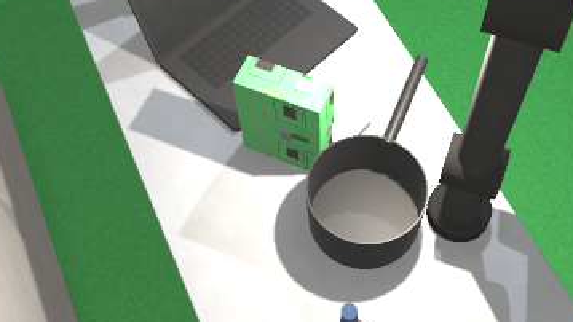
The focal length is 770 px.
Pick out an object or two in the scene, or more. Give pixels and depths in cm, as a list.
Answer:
- pot (369,192): 136.9 cm
- laptop (229,5): 157.0 cm
- box (283,112): 126.0 cm

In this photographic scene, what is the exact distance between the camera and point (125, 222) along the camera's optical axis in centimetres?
212.8

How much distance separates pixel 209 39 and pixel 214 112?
0.17 m

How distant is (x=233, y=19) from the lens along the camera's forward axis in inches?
61.46

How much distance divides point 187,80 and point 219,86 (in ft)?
0.21

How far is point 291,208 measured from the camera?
1365mm

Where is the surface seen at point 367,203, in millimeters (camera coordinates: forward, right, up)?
(1358, 144, -75)

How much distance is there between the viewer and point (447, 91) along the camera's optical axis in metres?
2.29

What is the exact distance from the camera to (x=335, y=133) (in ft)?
4.63

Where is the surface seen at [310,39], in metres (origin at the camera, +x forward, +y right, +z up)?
(1.531, 0.048, 0.243)

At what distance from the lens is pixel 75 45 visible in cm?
243.5

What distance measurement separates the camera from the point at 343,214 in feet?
4.43

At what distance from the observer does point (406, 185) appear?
4.470ft
